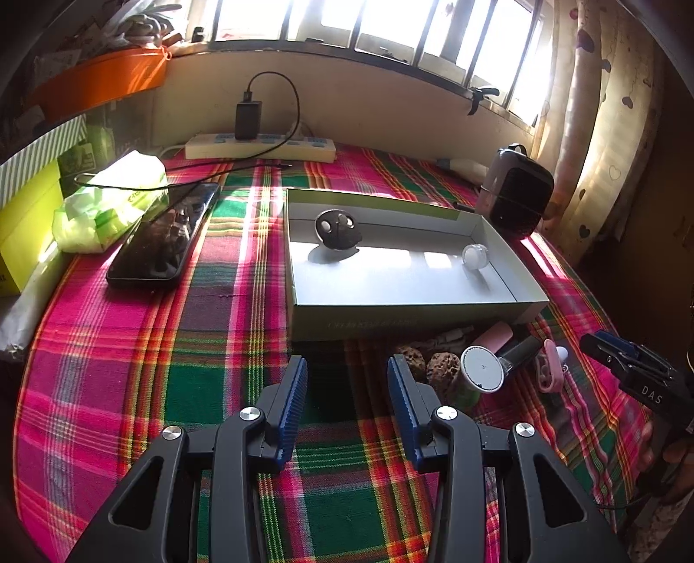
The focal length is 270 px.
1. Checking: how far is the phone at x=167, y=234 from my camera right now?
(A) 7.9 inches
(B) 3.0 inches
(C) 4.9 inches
A
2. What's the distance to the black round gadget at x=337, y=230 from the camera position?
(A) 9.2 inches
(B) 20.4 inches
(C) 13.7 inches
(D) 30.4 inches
A
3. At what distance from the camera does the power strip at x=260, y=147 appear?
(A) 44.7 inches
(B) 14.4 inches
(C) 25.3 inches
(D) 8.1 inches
B
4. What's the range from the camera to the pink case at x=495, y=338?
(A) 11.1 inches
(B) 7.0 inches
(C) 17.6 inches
B
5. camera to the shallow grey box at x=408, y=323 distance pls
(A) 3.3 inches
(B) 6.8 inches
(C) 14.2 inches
B
